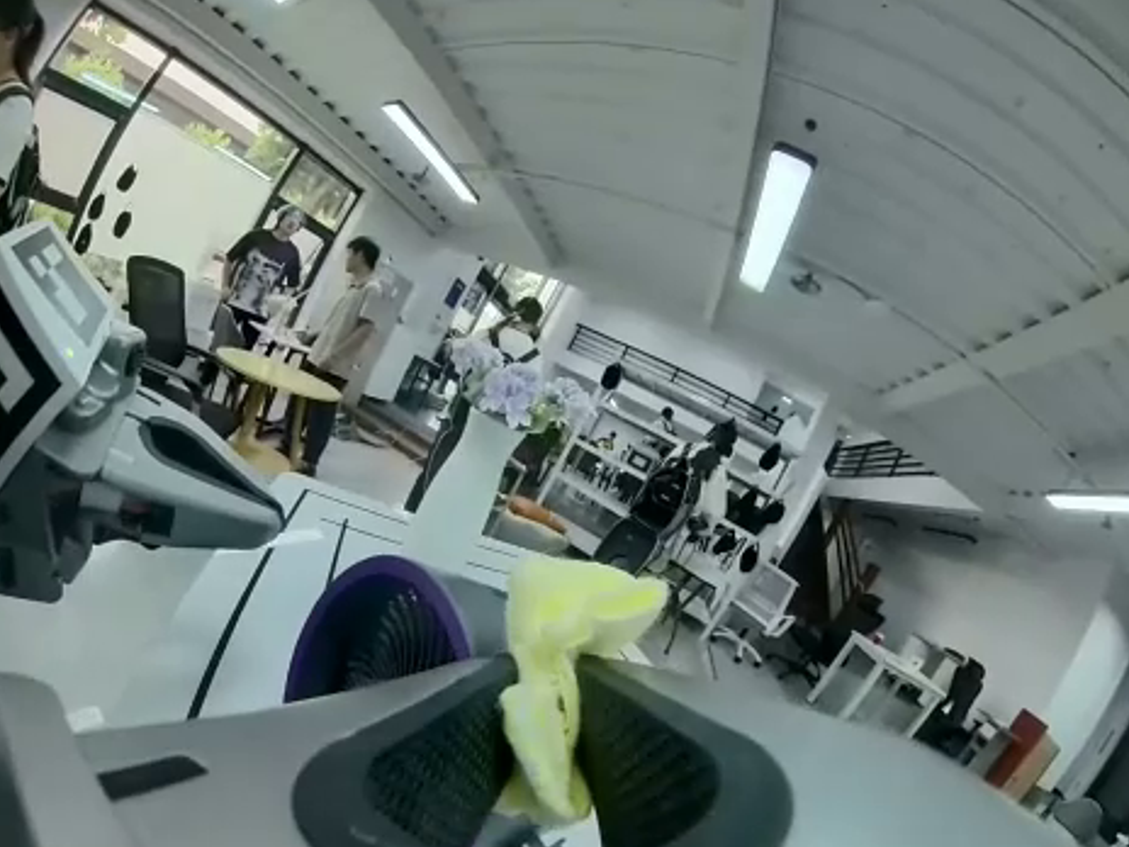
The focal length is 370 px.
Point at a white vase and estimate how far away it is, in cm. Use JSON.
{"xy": [456, 507], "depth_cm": 44.2}
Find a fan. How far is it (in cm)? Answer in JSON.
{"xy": [390, 619], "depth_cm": 16.9}
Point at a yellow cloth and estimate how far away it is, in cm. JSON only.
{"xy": [565, 607], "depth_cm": 10.1}
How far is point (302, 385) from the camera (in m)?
1.402
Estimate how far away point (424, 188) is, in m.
3.483
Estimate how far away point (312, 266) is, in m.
3.507
